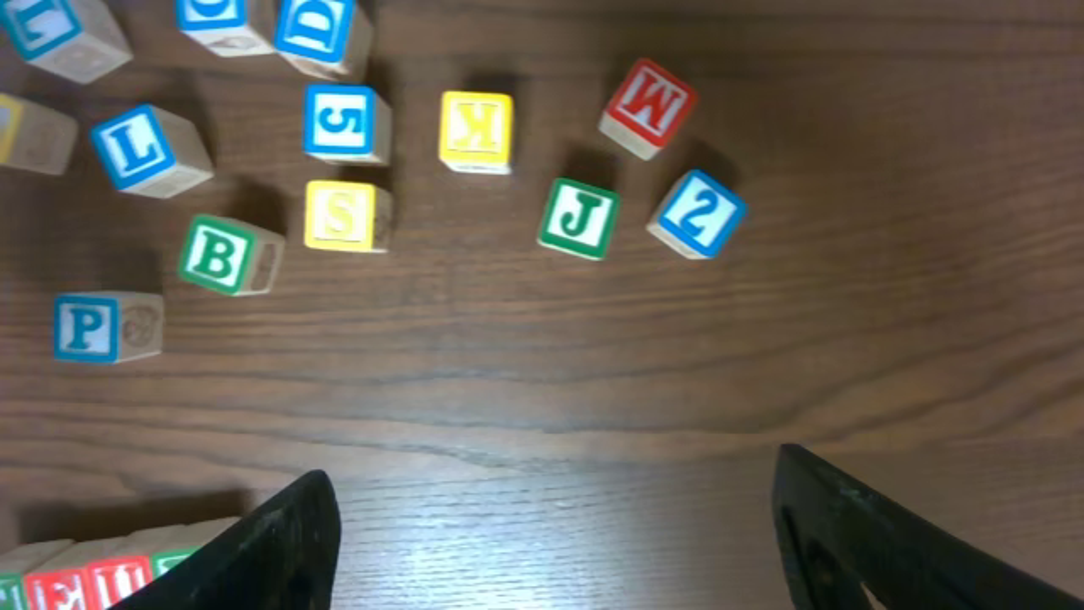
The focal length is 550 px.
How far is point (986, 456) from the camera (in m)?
0.279
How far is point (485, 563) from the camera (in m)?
0.285
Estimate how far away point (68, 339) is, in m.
0.248
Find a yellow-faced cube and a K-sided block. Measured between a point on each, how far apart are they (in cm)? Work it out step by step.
Yellow-faced cube: at (476, 112), depth ≈ 24.0 cm
K-sided block: at (702, 210), depth ≈ 24.2 cm
Gap in the image plane ≈ 10.8 cm
Depth gap = 24.2 - 24.0 = 0.2 cm
Distance = √(gap in the image plane² + depth gap²) = √(10.8² + 0.2²) = 10.8 cm
